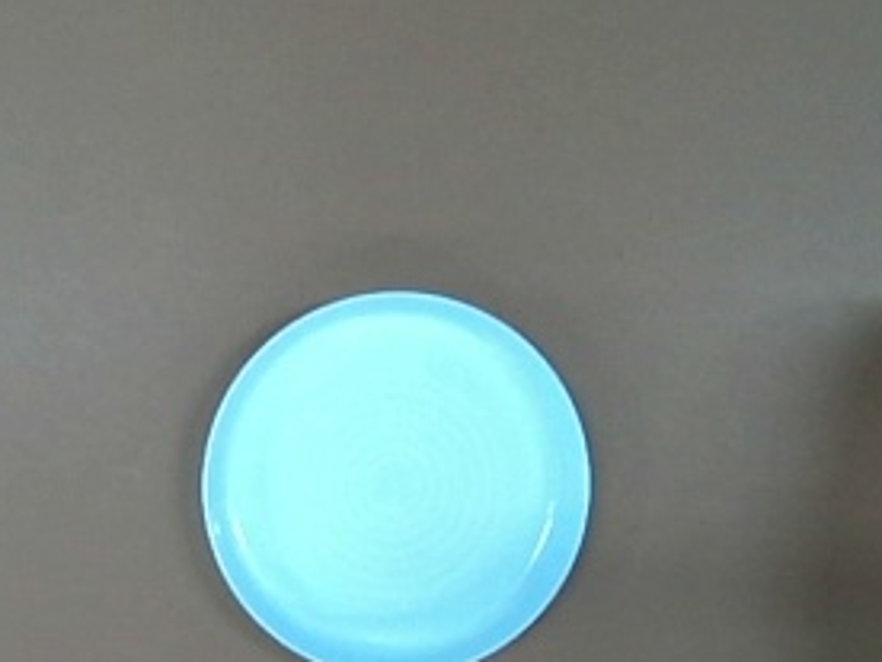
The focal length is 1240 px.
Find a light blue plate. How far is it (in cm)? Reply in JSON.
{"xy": [397, 468], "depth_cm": 60.6}
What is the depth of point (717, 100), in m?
0.603
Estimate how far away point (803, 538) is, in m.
0.619
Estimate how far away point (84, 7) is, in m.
0.594
